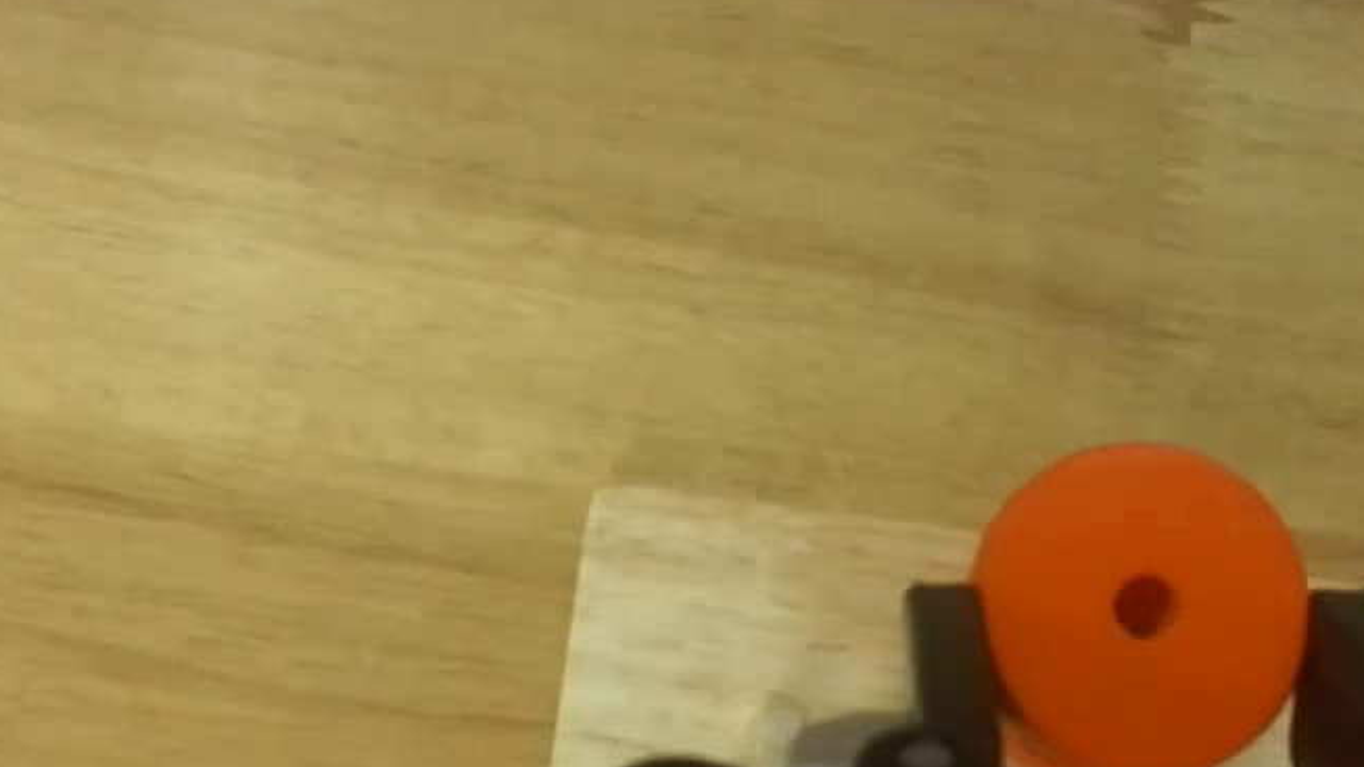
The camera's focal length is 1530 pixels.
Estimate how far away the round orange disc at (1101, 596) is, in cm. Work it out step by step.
True span: about 3.6 cm
Opposite edges: (1019, 487), (1227, 761)
Apparent span = sqrt((1227 - 1019)^2 + (761 - 487)^2) = 344 px
Distance = focal length * true span / apparent span = 1530 * 3.6 / 344 = 16.0 cm
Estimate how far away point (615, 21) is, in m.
0.214
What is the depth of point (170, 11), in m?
0.207
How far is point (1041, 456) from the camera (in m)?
0.212
